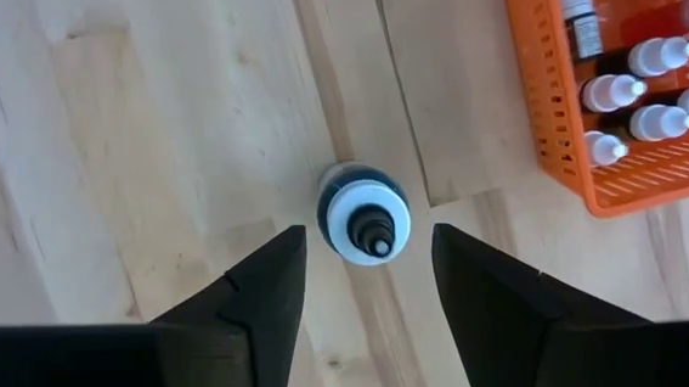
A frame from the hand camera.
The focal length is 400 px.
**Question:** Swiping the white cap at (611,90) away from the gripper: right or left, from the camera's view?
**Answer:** Right.

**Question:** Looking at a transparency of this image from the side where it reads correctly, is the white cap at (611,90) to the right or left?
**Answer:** Right.

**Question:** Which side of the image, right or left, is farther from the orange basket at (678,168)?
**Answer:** Left.

